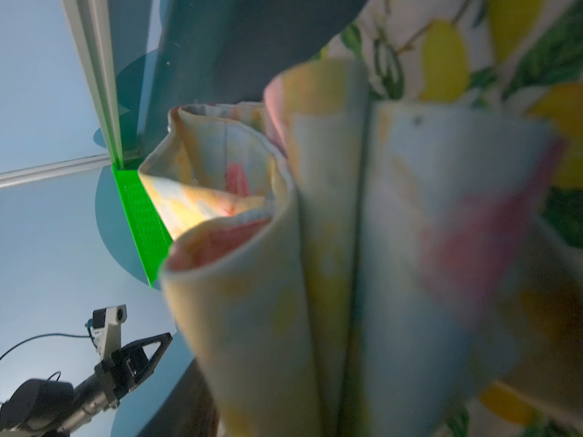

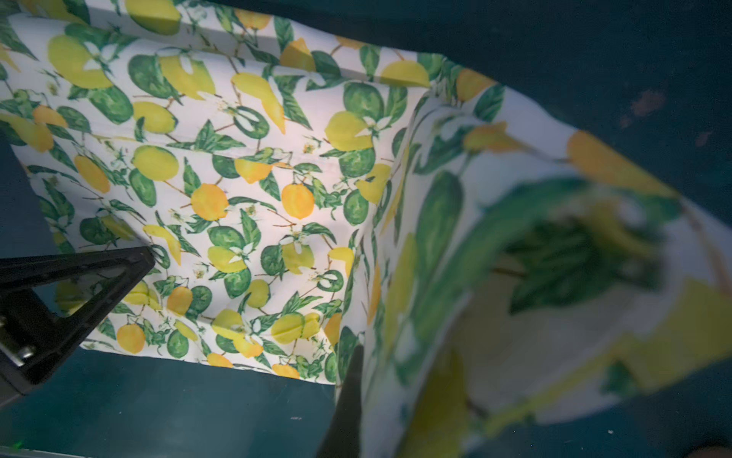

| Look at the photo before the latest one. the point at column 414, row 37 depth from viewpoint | 7.5 centimeters. |
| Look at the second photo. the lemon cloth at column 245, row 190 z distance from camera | 15.8 centimeters. |
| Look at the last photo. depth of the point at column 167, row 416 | 27.9 centimeters. |
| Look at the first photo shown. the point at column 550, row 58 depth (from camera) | 5.9 centimeters. |
